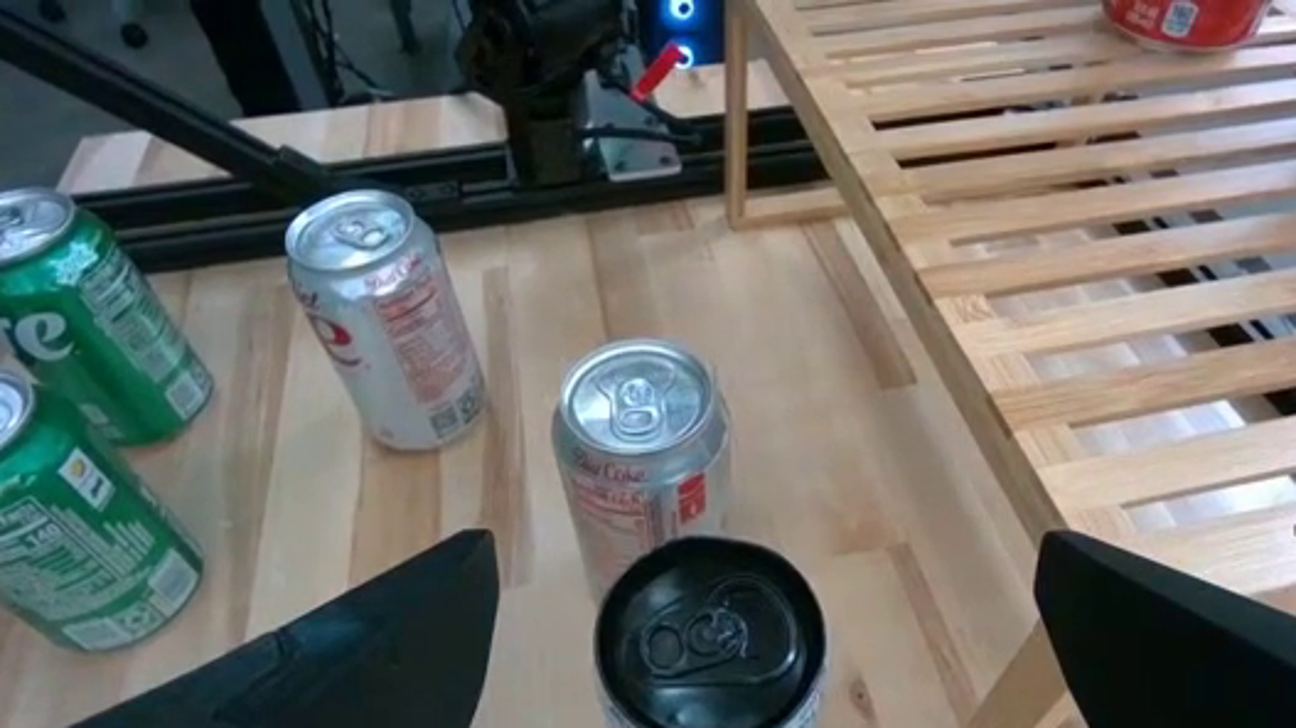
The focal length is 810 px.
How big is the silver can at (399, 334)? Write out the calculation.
Actual size ≈ 12.7 cm
Opposite edges: (330, 196), (451, 438)
Apparent size = sqrt((451 - 330)^2 + (438 - 196)^2) = 271 px
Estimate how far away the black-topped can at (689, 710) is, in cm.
18.4
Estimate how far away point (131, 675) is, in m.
0.343
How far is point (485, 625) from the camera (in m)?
0.101
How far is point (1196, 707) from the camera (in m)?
0.078
